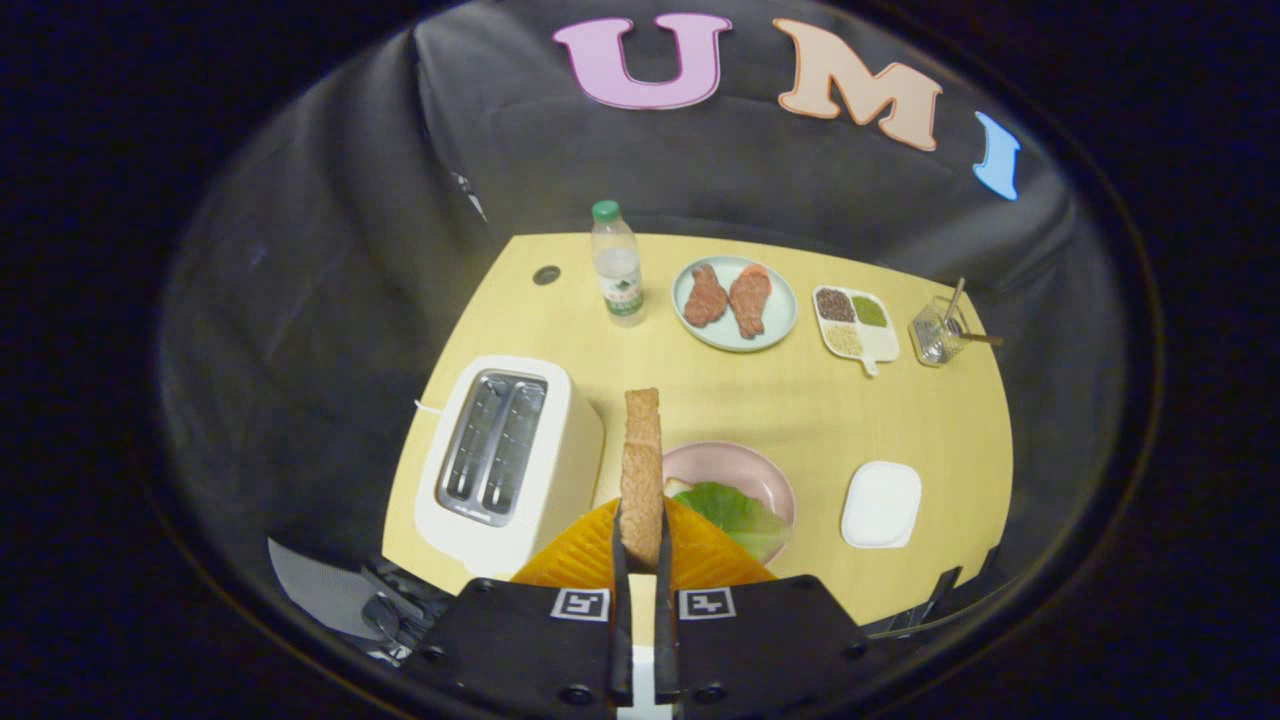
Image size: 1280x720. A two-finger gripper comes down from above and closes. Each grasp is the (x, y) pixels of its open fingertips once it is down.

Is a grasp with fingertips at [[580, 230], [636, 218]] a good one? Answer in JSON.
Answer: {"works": true}

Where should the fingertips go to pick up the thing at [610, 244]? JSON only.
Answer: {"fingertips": [[576, 224], [635, 230]]}

